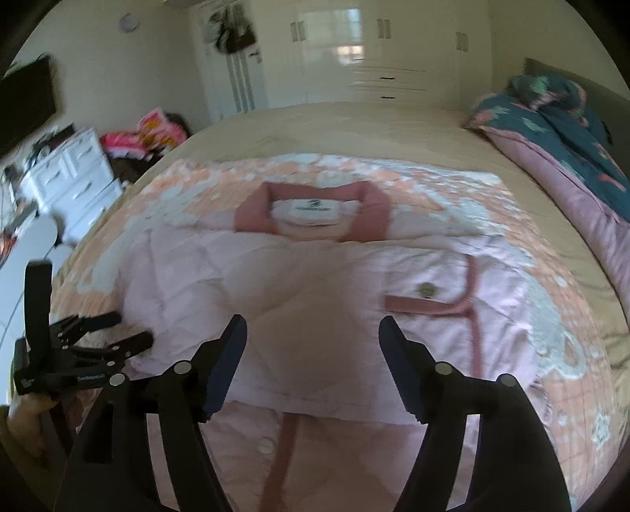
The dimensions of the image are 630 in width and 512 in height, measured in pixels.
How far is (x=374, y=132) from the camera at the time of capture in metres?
0.728

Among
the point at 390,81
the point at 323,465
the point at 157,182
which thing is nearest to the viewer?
the point at 323,465

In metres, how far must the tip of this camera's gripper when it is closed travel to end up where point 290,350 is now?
0.060

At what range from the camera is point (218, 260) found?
0.766ft

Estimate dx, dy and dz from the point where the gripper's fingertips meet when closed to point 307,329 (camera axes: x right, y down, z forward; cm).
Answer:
(-0.6, 1.9, 5.5)

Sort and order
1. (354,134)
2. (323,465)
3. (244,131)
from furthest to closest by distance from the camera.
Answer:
(244,131) → (354,134) → (323,465)

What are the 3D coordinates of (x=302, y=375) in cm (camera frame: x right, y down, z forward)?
(-0.9, 8.6, 16.5)

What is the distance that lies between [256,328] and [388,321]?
0.383 feet

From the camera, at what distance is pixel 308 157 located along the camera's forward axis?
538 millimetres

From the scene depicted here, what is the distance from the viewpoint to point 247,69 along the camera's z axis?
2139 mm

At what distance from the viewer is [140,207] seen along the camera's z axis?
0.500 meters

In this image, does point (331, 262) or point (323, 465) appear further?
point (331, 262)

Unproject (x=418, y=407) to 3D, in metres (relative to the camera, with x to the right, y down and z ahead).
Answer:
(0.035, 0.050, 0.065)

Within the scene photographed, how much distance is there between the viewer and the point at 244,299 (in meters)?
0.200

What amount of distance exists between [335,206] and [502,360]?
0.303 meters

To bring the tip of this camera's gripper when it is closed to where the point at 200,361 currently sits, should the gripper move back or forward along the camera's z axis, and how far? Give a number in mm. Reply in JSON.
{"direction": "back", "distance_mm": 53}

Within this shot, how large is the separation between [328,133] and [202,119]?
2.675m

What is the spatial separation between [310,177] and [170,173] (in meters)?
0.393

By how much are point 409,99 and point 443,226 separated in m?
2.279

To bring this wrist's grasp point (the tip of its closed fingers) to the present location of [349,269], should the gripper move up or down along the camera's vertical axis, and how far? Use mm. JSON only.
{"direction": "up", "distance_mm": 28}

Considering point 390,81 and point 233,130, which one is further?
point 390,81

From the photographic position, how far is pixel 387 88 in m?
1.814

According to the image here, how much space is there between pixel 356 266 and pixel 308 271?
0.140 feet

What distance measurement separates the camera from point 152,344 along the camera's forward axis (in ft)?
0.591

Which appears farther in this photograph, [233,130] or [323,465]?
[233,130]

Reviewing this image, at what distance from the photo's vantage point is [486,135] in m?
0.723

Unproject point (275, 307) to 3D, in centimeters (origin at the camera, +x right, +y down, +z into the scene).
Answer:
(-3.2, 3.9, 19.6)
